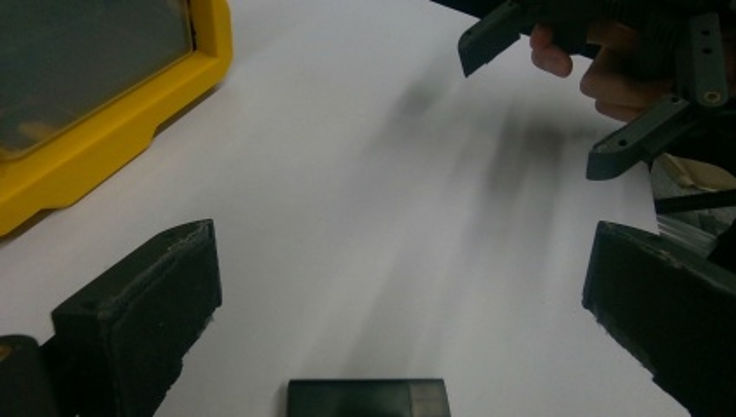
How far away does the surface at (66,122) sit from the point where this was shot? Measure in centimeters.
16.5 cm from the camera.
How far away does the surface at (618,183) sit from the point where this was shot? Measure in centimeters.
26.4 cm from the camera.
How far away does the surface at (39,42) sit from the point where this was shot? Measure in centimeters.
14.2 cm from the camera.
How far away does the surface at (679,105) sit from the point where this was shot? Measure in centimeters.
14.9 cm from the camera.
